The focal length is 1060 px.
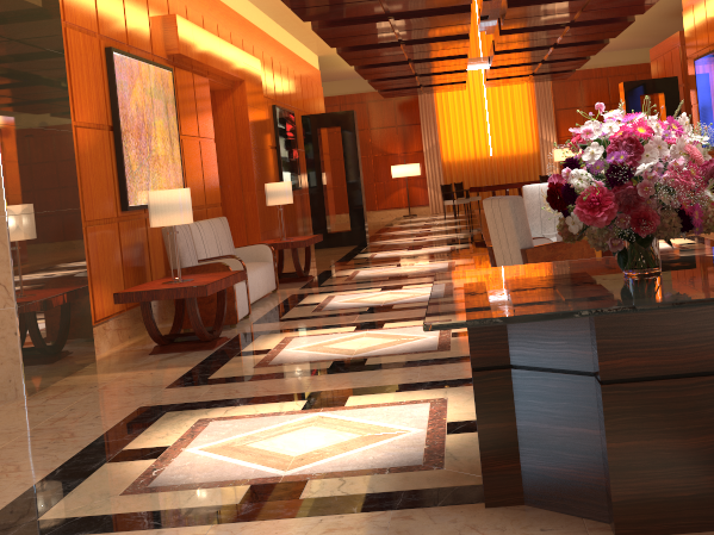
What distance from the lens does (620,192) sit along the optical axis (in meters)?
3.65

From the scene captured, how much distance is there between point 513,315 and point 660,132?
3.28 ft

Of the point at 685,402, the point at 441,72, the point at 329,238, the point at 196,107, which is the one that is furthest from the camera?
the point at 441,72

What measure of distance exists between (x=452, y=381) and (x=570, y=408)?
2531 mm

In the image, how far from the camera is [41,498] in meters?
4.56

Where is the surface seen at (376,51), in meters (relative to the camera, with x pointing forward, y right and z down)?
(17.24, 0.31, -3.56)

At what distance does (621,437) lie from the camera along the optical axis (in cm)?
332

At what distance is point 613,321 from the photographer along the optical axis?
3.29 metres

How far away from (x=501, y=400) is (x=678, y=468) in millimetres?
677

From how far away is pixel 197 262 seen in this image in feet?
32.4

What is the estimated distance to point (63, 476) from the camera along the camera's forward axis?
16.1ft

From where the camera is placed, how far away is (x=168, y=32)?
441 inches

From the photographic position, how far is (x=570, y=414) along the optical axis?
3.55 metres

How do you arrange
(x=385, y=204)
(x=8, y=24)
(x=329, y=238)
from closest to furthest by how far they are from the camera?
(x=8, y=24) → (x=329, y=238) → (x=385, y=204)

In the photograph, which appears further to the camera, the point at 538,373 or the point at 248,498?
the point at 248,498

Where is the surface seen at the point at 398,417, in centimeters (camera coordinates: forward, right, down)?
(533, 21, 74)

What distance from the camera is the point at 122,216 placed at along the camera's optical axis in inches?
372

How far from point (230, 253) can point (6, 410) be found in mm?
5274

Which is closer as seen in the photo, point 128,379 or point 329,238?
point 128,379

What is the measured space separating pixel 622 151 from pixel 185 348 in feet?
17.7

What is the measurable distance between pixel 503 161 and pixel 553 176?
88.3 feet

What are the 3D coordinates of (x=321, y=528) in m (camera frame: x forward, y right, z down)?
(3.77, -0.12, 0.91)

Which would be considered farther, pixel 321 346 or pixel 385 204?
pixel 385 204
